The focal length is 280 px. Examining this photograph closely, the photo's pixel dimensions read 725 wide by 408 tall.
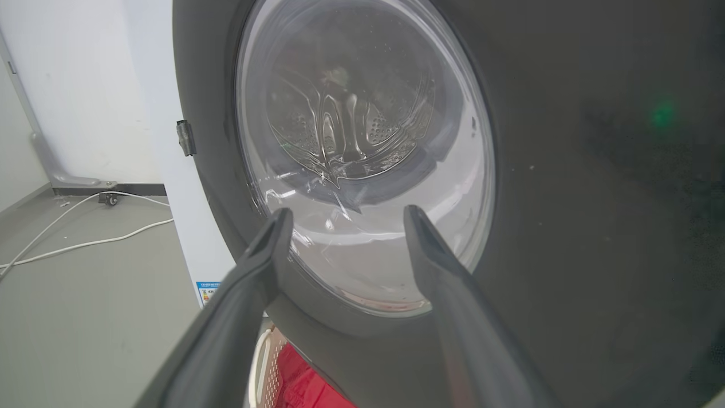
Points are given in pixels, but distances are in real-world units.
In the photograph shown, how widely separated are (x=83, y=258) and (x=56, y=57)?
59.9 cm

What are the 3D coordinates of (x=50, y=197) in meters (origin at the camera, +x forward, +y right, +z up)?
(0.964, -1.139, 0.021)

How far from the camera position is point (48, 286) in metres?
0.675

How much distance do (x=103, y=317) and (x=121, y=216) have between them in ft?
1.472

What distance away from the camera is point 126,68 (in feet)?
2.643

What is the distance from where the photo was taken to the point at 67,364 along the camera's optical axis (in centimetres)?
52.4

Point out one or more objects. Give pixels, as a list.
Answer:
- washing machine door [568, 227]

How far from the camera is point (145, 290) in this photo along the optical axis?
2.278ft

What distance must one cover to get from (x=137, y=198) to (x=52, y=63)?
486mm

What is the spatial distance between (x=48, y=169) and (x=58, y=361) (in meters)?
0.775

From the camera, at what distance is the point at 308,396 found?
43.1 cm

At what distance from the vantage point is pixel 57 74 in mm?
783

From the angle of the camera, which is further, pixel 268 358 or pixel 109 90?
pixel 109 90

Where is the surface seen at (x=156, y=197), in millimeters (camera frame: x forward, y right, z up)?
(1043, -779, 23)

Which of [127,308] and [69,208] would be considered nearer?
[127,308]

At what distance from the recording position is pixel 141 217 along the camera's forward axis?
945 millimetres

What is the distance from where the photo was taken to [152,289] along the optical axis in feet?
2.303

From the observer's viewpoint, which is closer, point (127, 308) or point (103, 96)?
point (127, 308)
